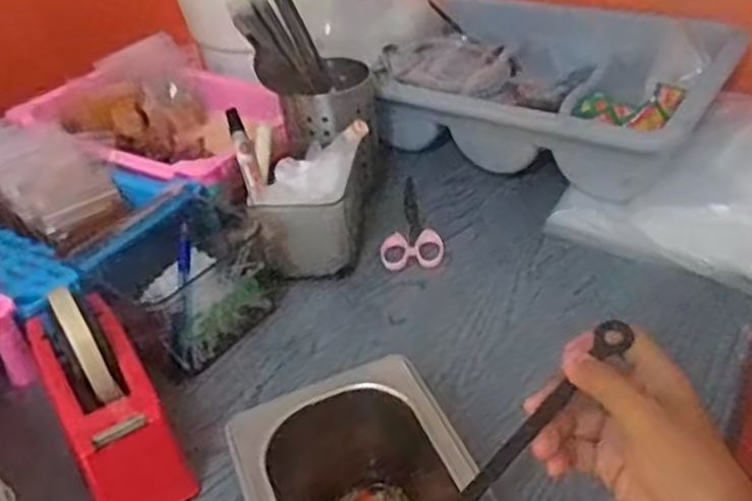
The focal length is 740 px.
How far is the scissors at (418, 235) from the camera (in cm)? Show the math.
Edge pixels: (407, 178), (407, 268)
Real size across the line of sight ≈ 8.8 cm
Size in pixels = 268 − 178 = 90 px
Depth = focal length × real size ÷ size in pixels = 740 × 8.8 ÷ 90 = 72.4 cm
